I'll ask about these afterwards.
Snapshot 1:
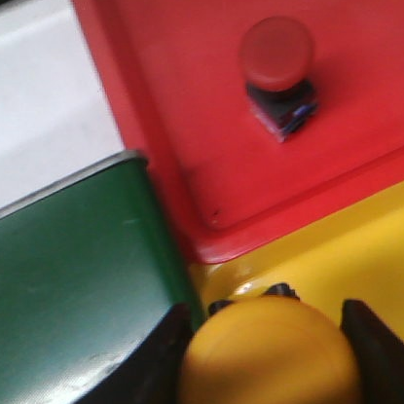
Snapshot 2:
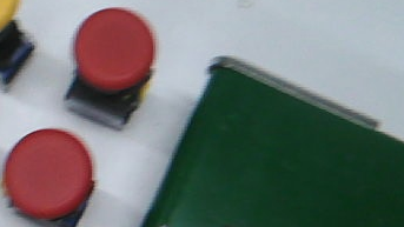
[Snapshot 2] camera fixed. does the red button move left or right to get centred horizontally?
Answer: Right
